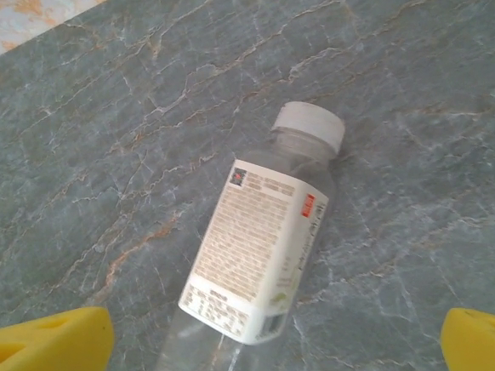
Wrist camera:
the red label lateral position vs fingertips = Right: 0.6 inches.
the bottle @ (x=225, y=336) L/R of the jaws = Left.
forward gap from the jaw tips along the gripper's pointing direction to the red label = 3.1 inches.
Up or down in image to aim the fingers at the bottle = Down.
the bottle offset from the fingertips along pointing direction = 1.7 inches.
